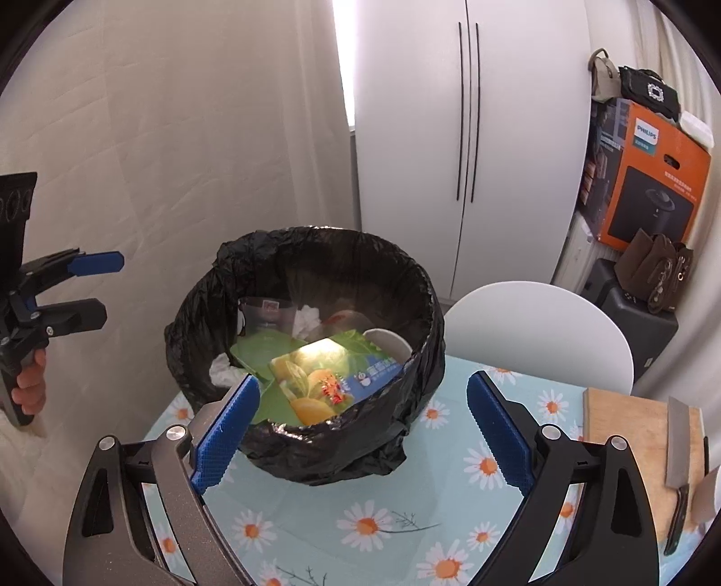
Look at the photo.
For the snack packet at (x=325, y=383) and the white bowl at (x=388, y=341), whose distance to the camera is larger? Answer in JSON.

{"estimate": "white bowl"}

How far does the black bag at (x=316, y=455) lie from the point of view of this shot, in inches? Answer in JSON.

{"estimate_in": 5.3}

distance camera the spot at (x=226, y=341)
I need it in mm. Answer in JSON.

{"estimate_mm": 291}

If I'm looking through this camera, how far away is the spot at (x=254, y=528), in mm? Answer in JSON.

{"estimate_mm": 222}

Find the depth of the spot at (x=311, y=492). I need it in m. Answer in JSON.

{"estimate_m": 0.261}

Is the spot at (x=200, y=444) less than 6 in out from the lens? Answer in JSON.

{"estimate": true}

